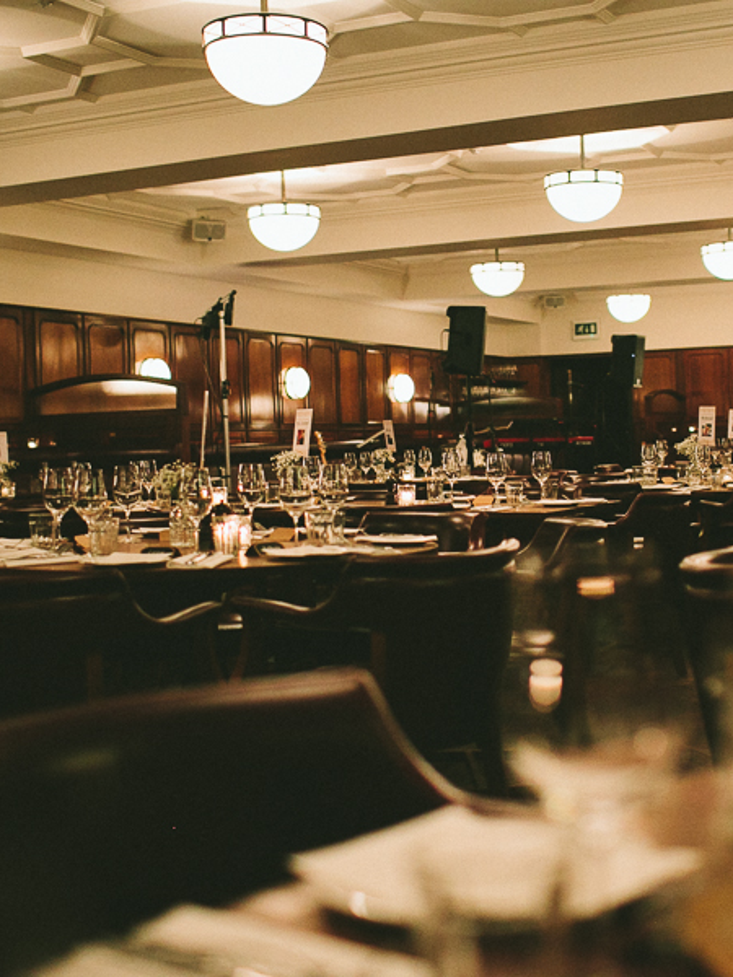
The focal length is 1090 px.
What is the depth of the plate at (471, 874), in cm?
89.9
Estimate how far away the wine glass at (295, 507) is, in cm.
545.9
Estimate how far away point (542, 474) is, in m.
7.11
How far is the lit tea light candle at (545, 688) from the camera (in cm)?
87.4
